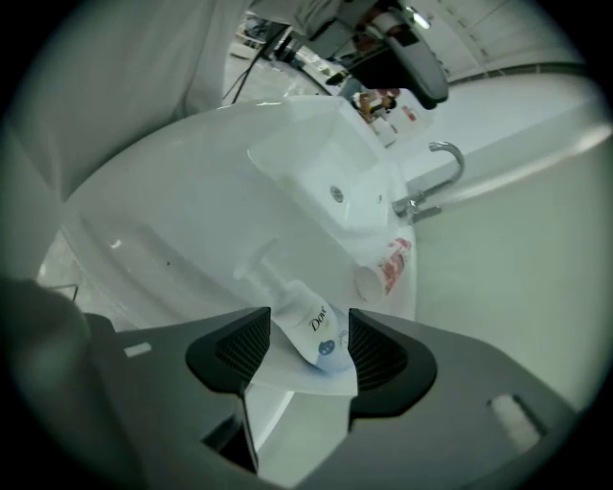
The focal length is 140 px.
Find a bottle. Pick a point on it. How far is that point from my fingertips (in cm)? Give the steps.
Where the fingertips would meet: at (297, 307), depth ≈ 10.7 cm
Bottle: at (303, 315), depth ≈ 12.6 cm
Ahead = object depth - fingertip depth = 12.6 - 10.7 = 1.9 cm
Right of the fingertips ≈ 0.4 cm
Down from the fingertips ≈ 1.8 cm
Straight-line distance = sqrt(ahead^2 + right^2 + down^2) = sqrt(1.9^2 + 0.4^2 + 1.8^2) = 2.6 cm
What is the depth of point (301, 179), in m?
0.41
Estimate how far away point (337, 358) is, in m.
0.12
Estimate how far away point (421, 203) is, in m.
0.38
